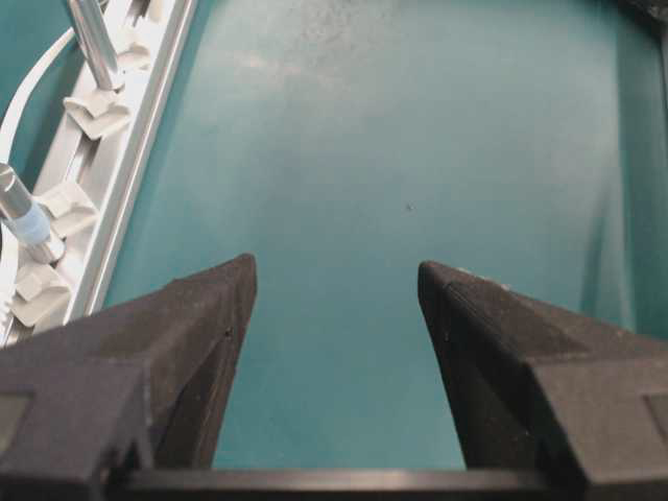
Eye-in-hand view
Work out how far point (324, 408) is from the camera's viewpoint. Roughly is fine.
Somewhere near 26 cm.
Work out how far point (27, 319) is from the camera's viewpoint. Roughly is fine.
Somewhere near 23 cm.
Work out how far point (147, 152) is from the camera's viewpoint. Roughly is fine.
Somewhere near 29 cm.
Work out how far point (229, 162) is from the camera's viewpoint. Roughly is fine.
Somewhere near 30 cm.
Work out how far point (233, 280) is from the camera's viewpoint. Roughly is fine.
Somewhere near 14 cm.
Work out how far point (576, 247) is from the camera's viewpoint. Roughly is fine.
Somewhere near 29 cm.
